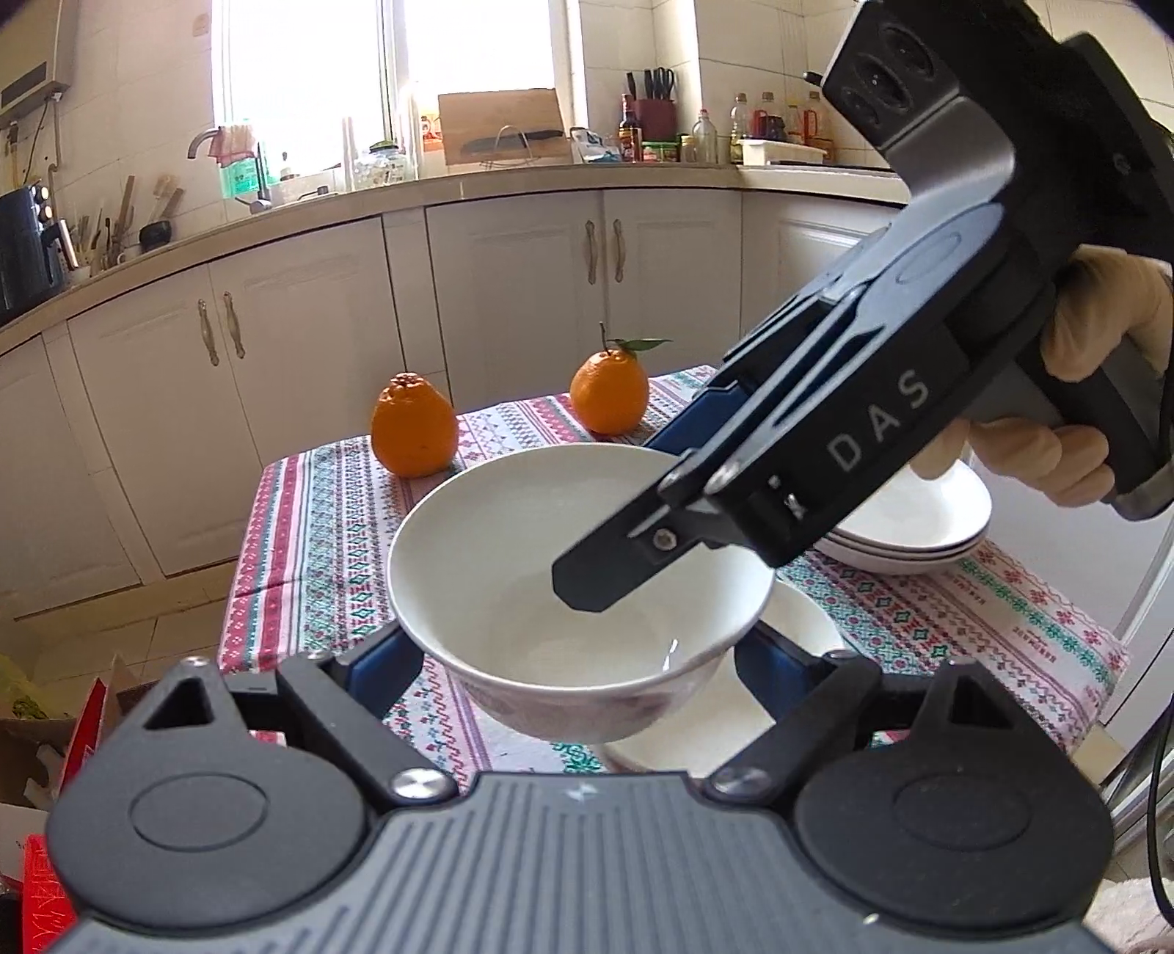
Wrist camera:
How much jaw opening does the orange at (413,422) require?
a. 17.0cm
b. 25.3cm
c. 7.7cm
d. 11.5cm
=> c. 7.7cm
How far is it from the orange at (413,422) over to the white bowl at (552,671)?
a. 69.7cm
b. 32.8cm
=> b. 32.8cm
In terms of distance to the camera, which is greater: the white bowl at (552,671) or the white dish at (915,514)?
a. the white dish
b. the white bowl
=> a. the white dish
